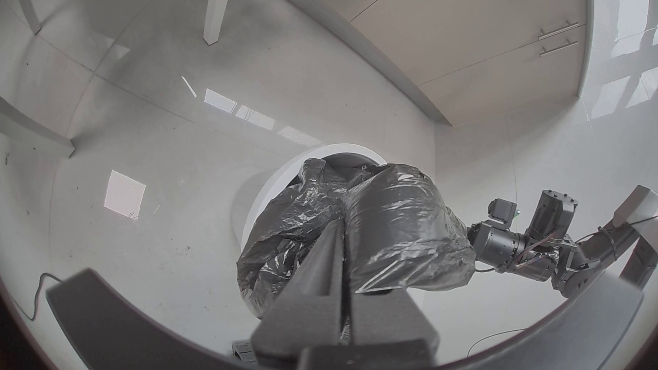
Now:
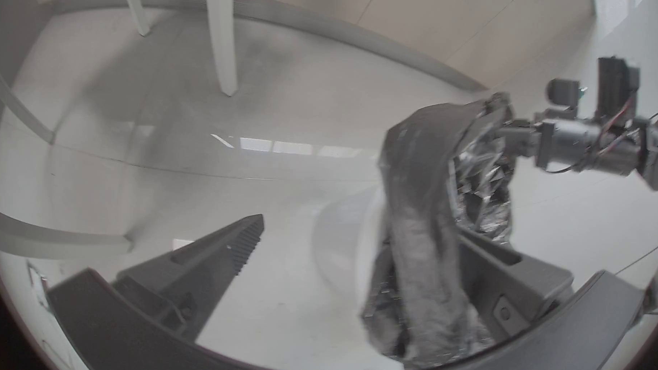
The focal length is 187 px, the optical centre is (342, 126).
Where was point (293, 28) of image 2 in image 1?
[292, 4]
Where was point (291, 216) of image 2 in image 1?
[225, 171]
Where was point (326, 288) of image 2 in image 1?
[236, 248]
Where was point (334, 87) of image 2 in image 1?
[307, 70]
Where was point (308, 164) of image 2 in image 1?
[256, 131]
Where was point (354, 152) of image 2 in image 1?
[303, 135]
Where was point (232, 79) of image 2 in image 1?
[216, 30]
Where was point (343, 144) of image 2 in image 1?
[296, 125]
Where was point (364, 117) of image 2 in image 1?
[325, 108]
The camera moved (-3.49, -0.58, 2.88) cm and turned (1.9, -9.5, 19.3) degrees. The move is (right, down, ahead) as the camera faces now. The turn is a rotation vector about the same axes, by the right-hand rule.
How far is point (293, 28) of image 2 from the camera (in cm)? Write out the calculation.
In image 1: (292, 4)
Lens distortion: too large to triangulate
Estimated depth ≈ 53.3 cm
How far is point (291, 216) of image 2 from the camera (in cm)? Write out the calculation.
In image 1: (225, 171)
Lens distortion: too large to triangulate
Estimated depth ≈ 31.7 cm
